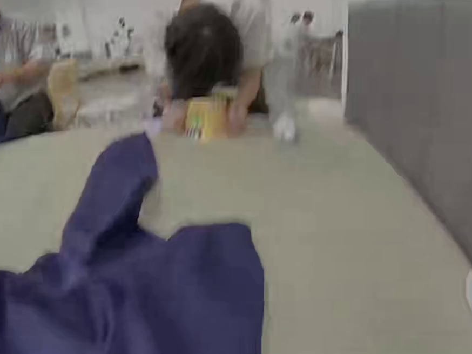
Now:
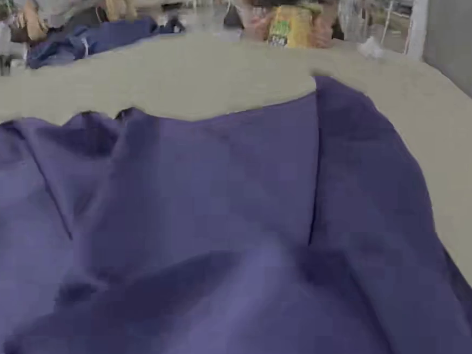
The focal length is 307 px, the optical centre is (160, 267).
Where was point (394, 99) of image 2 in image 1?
[287, 198]
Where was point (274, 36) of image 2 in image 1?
[190, 129]
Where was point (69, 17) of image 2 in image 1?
[18, 103]
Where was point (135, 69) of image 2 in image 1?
[53, 190]
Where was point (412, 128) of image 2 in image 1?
[292, 239]
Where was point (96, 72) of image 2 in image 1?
[22, 190]
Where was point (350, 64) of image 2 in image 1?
[258, 153]
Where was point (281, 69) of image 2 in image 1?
[179, 180]
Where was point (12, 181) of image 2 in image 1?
out of view
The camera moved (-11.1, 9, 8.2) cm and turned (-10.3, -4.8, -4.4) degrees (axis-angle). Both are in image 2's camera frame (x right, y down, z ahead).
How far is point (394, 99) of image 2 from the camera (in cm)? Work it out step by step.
Match in image 1: (287, 198)
Lens distortion: too large to triangulate
Depth ≈ 34.7 cm
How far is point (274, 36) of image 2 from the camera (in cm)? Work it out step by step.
Match in image 1: (190, 129)
Lens distortion: too large to triangulate
Depth ≈ 59.8 cm
